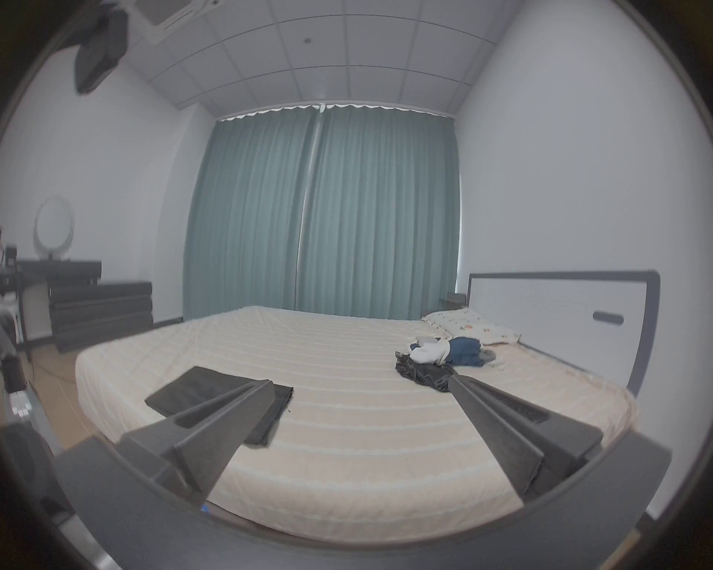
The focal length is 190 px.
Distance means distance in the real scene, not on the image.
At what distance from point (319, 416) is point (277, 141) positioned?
268.4cm

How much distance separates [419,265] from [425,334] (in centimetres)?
96.5

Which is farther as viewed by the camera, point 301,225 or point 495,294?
point 301,225

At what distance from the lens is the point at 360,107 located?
1866 millimetres

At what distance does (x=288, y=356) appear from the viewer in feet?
2.405

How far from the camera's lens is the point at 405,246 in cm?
193.9

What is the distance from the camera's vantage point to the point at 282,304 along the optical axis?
6.571 ft

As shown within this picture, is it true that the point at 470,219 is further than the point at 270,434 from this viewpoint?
Yes

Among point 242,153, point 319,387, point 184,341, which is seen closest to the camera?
point 319,387

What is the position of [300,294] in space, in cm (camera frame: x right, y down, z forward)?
(-58.2, 8.9, 199.2)

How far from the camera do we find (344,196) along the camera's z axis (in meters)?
1.924

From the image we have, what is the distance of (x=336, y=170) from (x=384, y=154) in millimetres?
578

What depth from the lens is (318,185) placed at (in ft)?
6.301

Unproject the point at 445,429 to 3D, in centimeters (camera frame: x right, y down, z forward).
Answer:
(21.5, 34.4, 36.8)

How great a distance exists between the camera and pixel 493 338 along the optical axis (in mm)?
939

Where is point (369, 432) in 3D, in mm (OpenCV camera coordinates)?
(32, 331, 371)

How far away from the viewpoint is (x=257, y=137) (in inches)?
74.82

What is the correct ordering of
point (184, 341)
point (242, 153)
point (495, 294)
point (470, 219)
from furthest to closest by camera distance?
point (242, 153) → point (470, 219) → point (495, 294) → point (184, 341)

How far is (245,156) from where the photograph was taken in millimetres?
1912

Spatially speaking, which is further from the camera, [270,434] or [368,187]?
[368,187]

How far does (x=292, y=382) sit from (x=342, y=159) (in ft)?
7.144

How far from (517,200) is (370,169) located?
1.468 meters

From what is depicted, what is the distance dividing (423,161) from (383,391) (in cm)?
227.7
